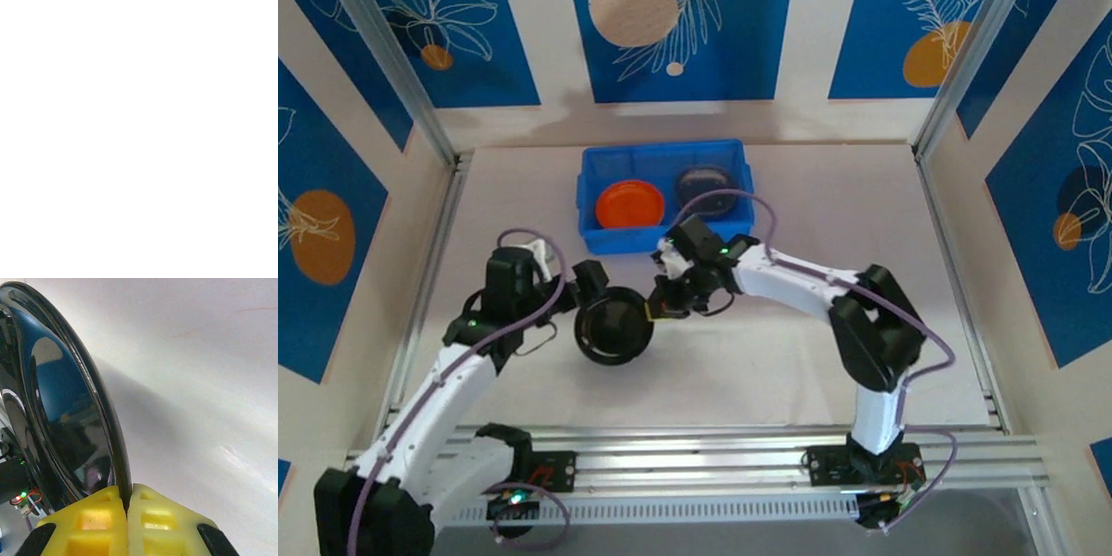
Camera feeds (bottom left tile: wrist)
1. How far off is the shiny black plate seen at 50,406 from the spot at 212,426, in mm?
Somewhere around 119 millimetres.
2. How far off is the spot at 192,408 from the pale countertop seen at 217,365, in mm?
Somewhere around 35 millimetres.
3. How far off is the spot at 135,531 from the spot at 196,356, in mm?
Somewhere around 129 millimetres.
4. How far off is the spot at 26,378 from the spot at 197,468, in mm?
Somewhere around 148 millimetres.
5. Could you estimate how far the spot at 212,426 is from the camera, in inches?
That's 6.5 inches.
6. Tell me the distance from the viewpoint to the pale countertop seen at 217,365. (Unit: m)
Somewhere near 0.152 metres.
